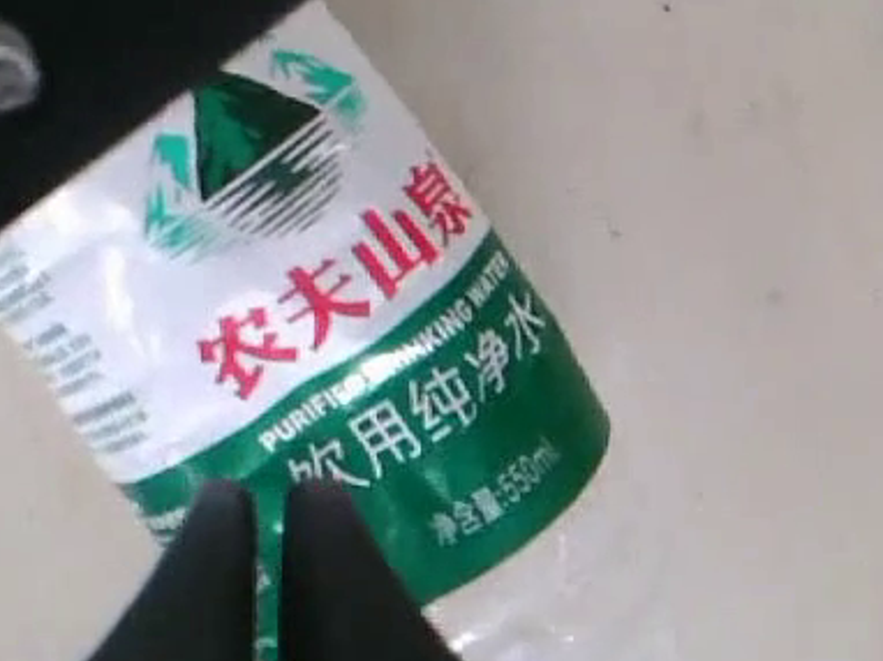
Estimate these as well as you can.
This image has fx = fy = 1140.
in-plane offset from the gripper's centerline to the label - right: 1 mm, up: 9 mm
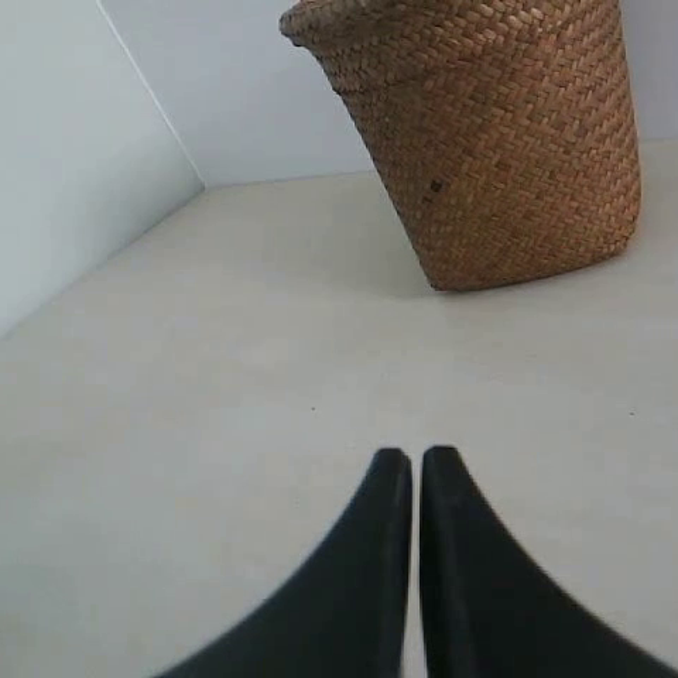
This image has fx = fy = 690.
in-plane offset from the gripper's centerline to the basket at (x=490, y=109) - right: 51 mm, up: 36 mm
